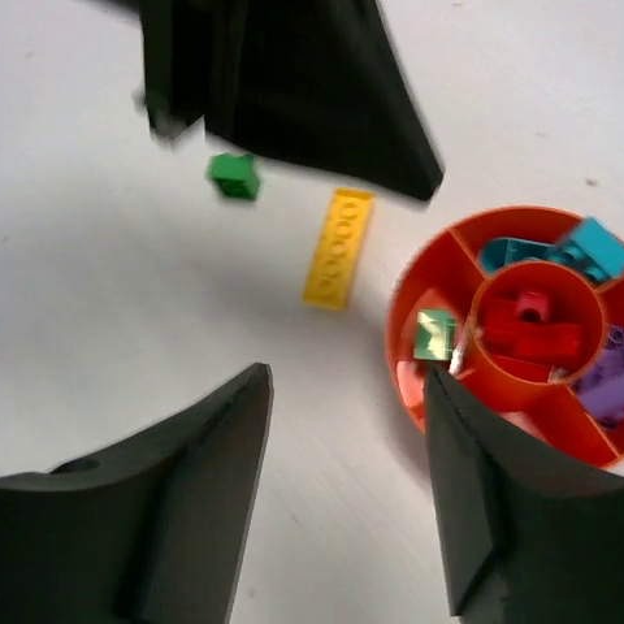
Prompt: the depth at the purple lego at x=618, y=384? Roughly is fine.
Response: Its depth is about 0.24 m.

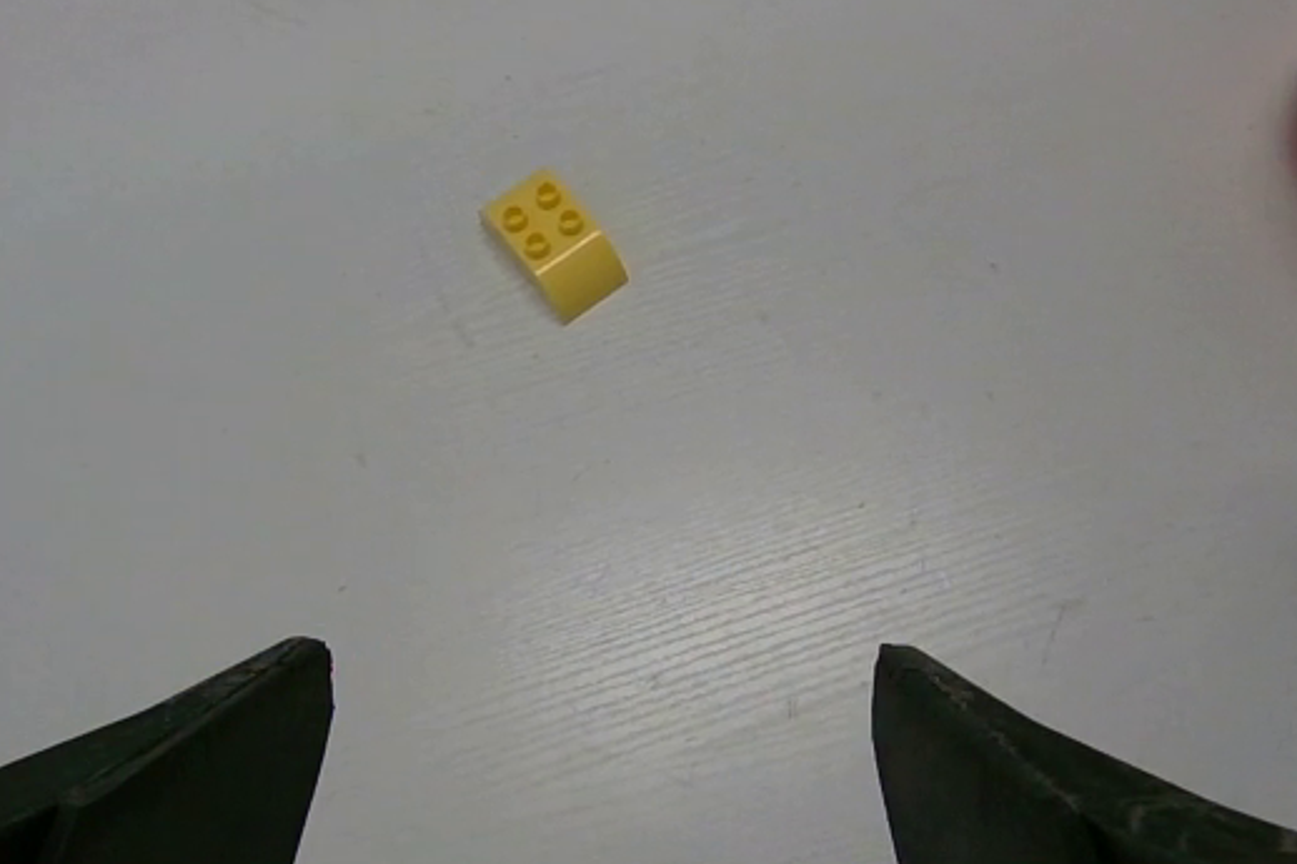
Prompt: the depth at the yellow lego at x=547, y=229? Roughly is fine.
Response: Its depth is about 0.38 m.

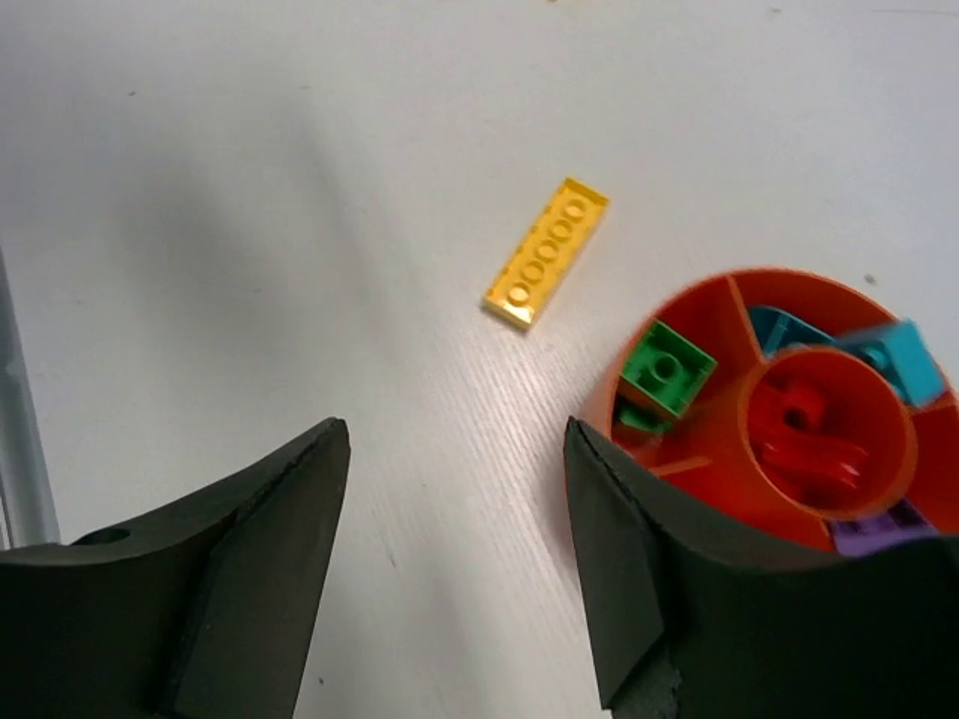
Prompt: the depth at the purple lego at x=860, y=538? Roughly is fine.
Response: Its depth is about 0.21 m.

